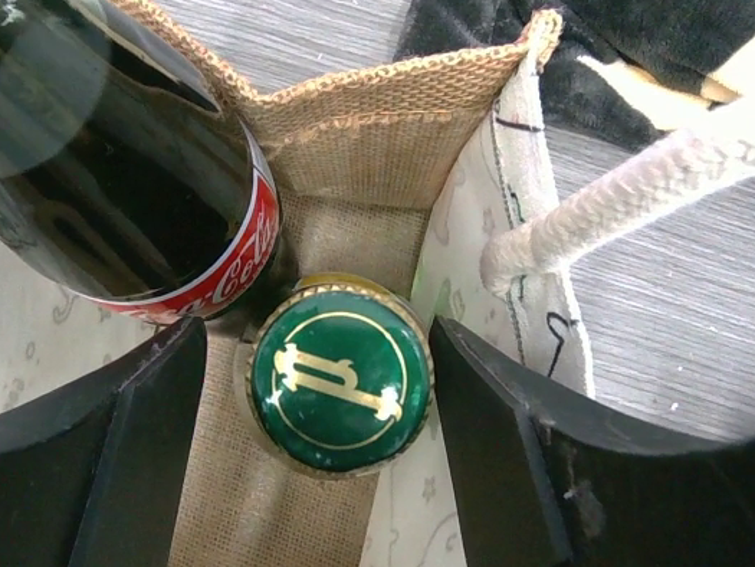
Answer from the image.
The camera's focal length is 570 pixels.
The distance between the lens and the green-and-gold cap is 8 cm.
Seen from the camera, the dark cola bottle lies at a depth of 8 cm.
